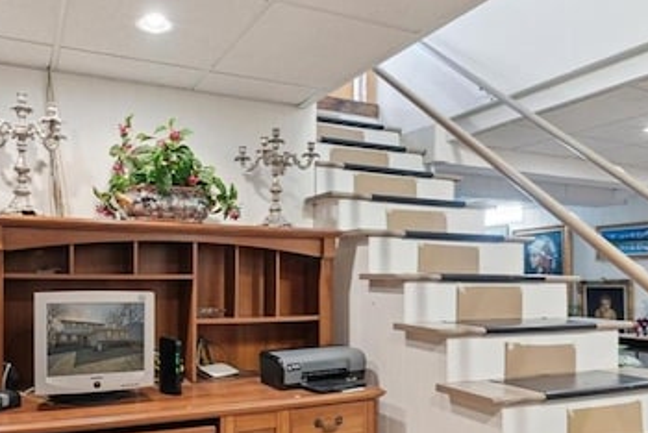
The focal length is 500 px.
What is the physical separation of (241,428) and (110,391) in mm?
586

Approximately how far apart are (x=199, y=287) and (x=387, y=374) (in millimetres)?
1035

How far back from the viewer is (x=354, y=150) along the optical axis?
3.27 metres

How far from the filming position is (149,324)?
6.52 ft

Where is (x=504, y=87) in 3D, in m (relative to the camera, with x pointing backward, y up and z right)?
(-3.51, 0.78, 1.09)

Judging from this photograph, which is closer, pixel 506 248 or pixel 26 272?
pixel 26 272

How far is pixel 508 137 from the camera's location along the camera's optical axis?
3.98 m

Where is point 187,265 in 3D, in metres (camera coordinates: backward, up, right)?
(-2.41, -0.25, -0.69)

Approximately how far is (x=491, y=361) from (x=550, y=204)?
86 centimetres

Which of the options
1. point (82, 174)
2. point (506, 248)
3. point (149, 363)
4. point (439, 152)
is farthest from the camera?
point (439, 152)

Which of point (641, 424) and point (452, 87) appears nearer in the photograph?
point (641, 424)

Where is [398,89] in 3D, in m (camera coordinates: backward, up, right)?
(-3.45, 0.79, 0.44)

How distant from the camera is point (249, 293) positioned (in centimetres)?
263

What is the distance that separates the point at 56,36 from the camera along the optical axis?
2.03 metres

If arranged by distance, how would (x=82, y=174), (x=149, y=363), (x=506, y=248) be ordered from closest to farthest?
(x=149, y=363) → (x=82, y=174) → (x=506, y=248)

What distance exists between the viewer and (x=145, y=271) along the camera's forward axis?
7.77 ft

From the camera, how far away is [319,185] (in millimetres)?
3016

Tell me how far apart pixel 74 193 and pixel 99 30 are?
2.49 ft

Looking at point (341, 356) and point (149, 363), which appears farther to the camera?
point (341, 356)

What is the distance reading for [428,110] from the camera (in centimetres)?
332

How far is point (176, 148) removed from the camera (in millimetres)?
2293

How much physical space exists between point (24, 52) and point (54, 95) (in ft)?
0.75

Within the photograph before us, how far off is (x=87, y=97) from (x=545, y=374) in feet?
8.21
